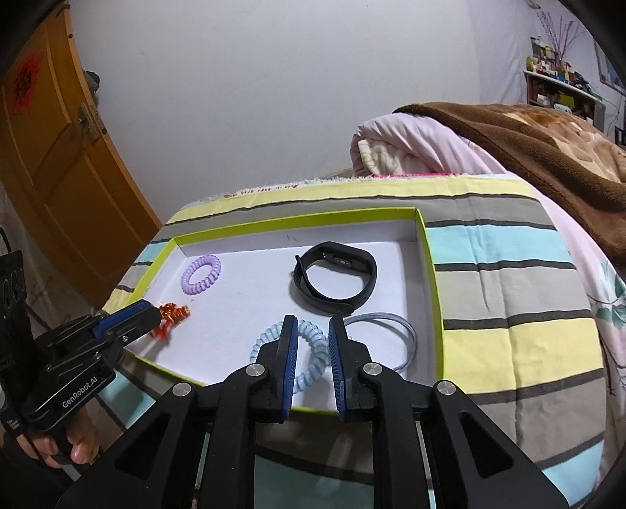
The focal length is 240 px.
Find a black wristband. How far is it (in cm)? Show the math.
Pixel: (353, 259)
Endpoints: (294, 268), (373, 288)
Span in pixels = √((373 − 294)² + (288 − 268)²) = 81 px
Physical span ≈ 6.3 cm
Distance = focal length × physical span / span in pixels = 240 × 6.3 / 81 = 18.7 cm
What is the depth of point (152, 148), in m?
0.952
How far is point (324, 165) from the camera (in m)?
1.232
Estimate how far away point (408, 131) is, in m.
0.416
